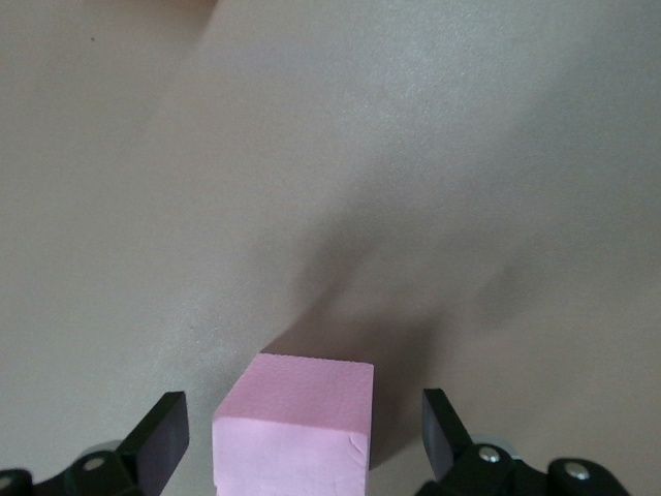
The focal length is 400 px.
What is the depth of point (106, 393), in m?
0.219
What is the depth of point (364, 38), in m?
0.170
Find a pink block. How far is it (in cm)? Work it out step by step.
Location: (292, 423)
Edge pixels: (213, 423), (368, 431)
Span in the image = √((368 - 213)² + (431 - 423)²) = 155 px
Physical span ≈ 5.4 cm
Depth = focal length · physical span / span in the image = 400 · 5.4 / 155 = 13.9 cm
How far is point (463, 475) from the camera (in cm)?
9.5
